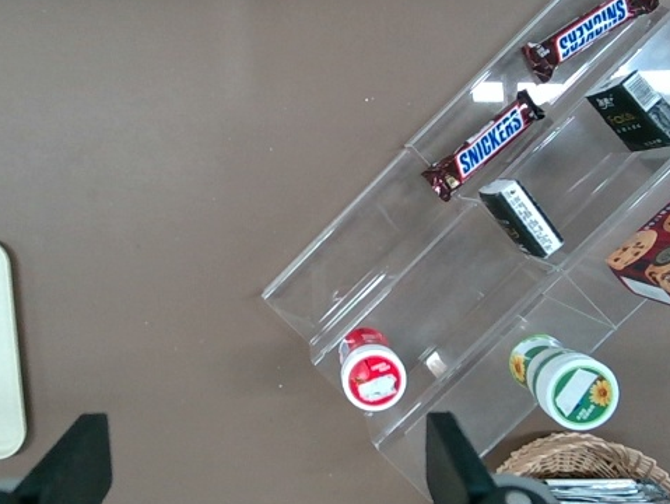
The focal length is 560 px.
Input: camera to the spot at (318,177) distance pls
In cm, please. Tell me briefly.
Output: The depth at the spot at (318,177) is 61.5 cm.
Input: What depth would a depth sensor at the camera report for the spot at (500,307)? In cm, please. Use a full sentence.
Output: Relative to the camera, the spot at (500,307) sits at a depth of 63.2 cm.
Input: Depth to the spot at (241,277), please. In cm, please. Use a full sentence.
Output: The distance between the lens and the spot at (241,277) is 62.2 cm.
Input: How far is it from the spot at (16,209) over to the spot at (10,42)? In cm, please. Use a full sentence.
Output: The real-world distance between the spot at (16,209) and the spot at (10,42) is approximately 18.0 cm.
Input: How much distance separates the camera from the spot at (190,282)? In cm, please. Use a full sentence.
Output: The spot at (190,282) appears at a camera distance of 61.9 cm.
Input: Can you tell if the spot at (10,42) is more than 90 cm away from the camera?
Output: no
Input: What distance is the spot at (635,178) from the camera at? In cm, please. Use a full sentence.
Output: The distance between the lens and the spot at (635,178) is 60.4 cm.
